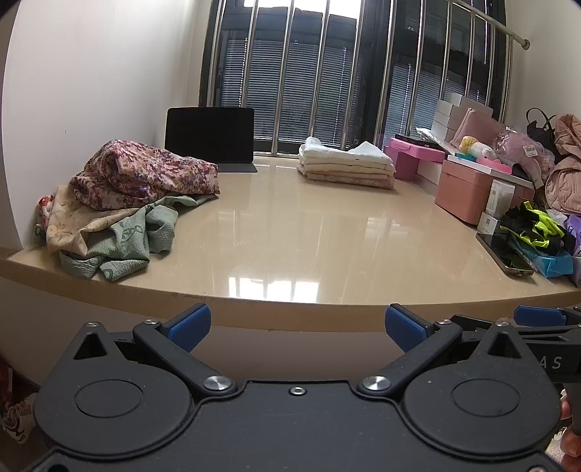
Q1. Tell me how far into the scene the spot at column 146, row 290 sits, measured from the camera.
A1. about 25.6 centimetres

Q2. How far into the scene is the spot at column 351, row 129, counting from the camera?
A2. about 100.4 centimetres

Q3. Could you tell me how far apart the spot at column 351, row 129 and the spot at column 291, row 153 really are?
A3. about 26.4 centimetres

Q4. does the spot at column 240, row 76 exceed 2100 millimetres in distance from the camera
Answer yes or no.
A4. no

